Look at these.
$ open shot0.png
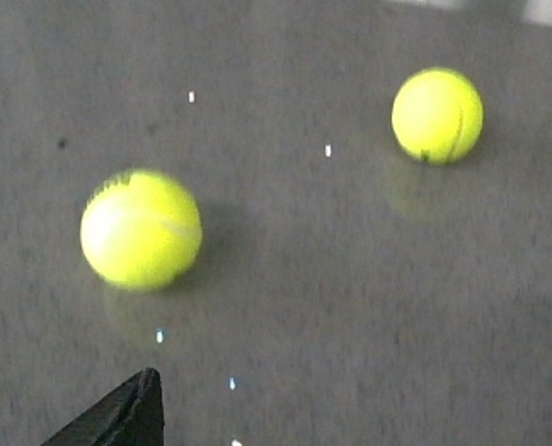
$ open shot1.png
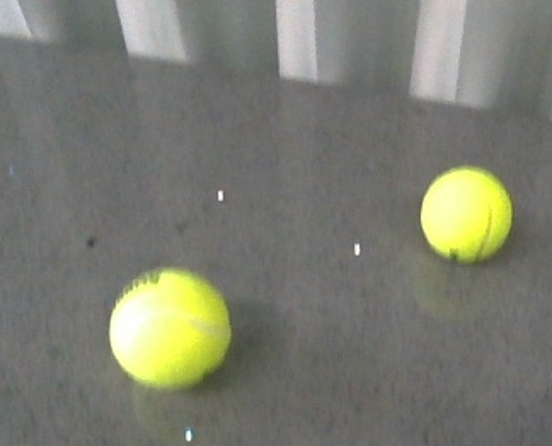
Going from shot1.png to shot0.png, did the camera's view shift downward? yes
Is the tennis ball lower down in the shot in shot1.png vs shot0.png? yes
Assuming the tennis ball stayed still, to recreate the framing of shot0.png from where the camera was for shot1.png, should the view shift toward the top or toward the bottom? toward the bottom
